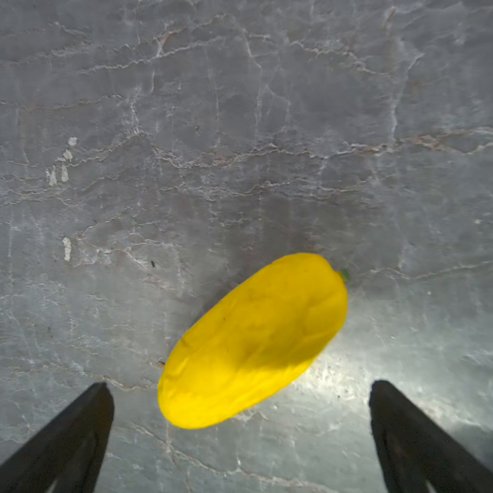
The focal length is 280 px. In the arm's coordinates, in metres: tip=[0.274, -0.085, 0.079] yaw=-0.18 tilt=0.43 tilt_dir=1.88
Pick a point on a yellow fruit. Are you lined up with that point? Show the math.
Yellow fruit: pixel (260, 336)
Spot straight below the gripper: (242, 361)
Offset right in the picture ≈ 0.008 m
Offset up in the picture ≈ 0.012 m
Picture right, in the arm's axes = (cos(yaw), sin(yaw)) = (cos(-0.18), sin(-0.18)) = (0.984, -0.179)
Picture up, in the arm's axes = (-sin(yaw), cos(yaw)) = (0.179, 0.984)
Move = offset right × picture right + offset up × picture up = 0.008 × (0.984, -0.179) + 0.012 × (0.179, 0.984) = (0.010, 0.010) m
Target = tip + move = (0.274, -0.085) + (0.010, 0.010) = (0.284, -0.075) m
Distance to move = √(0.010² + 0.010²) = 0.014 m
Lined up (within 0.02 m)? 0.014 < 0.02, so yes
